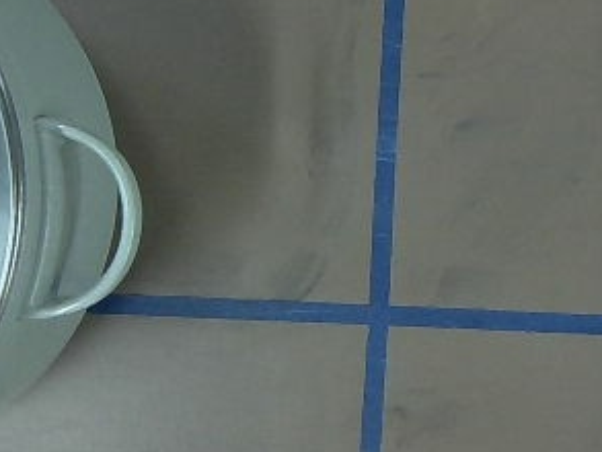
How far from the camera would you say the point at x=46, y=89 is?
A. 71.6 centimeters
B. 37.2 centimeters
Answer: B. 37.2 centimeters
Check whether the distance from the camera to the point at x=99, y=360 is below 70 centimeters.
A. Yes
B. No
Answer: A. Yes
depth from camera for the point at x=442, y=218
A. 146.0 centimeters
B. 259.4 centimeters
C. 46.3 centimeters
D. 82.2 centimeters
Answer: C. 46.3 centimeters
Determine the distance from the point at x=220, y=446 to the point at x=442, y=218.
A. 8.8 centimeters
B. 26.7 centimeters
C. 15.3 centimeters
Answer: C. 15.3 centimeters
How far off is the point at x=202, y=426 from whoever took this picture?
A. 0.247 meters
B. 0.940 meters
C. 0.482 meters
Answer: C. 0.482 meters
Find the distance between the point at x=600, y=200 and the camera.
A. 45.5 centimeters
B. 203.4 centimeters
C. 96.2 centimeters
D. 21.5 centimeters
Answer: A. 45.5 centimeters
